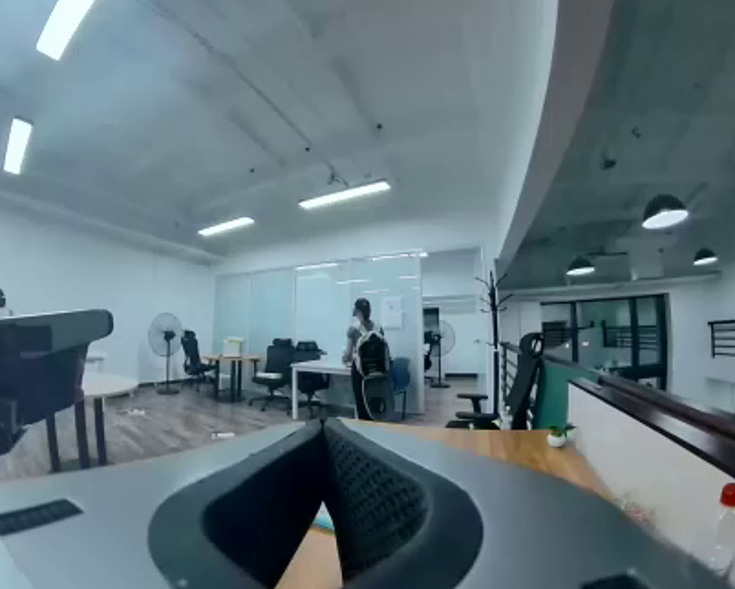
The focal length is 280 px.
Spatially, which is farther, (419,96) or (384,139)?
(384,139)

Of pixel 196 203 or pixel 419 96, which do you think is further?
pixel 196 203

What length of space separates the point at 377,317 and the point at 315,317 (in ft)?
3.863

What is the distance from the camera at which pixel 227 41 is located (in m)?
1.950

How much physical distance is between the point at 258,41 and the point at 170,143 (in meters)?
2.207

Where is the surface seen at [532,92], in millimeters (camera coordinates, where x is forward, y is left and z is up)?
(1172, -902, 1040)

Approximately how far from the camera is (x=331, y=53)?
232.8 centimetres

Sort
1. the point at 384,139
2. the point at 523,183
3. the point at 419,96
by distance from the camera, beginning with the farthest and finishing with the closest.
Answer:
the point at 384,139, the point at 419,96, the point at 523,183

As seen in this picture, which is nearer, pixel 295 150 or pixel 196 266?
pixel 295 150

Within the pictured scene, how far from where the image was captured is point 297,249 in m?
5.279

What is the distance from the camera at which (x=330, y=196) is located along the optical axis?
3.594 m

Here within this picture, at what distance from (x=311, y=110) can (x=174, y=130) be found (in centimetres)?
200.5

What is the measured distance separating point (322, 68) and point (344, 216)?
2.718 meters

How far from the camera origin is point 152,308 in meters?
4.564

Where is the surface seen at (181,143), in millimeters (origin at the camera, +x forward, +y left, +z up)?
(3237, 2712, 2286)

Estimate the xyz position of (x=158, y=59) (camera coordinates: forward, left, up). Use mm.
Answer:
(1877, 2152, 2563)

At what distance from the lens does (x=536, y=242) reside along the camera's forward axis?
5946mm

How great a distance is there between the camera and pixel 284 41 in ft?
6.885

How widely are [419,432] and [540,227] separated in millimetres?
5827

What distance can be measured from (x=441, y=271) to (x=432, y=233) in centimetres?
232.9

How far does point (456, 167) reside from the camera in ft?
13.964

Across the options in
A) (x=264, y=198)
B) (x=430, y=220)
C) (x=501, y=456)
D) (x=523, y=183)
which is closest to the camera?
(x=501, y=456)

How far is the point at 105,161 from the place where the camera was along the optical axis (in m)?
3.090
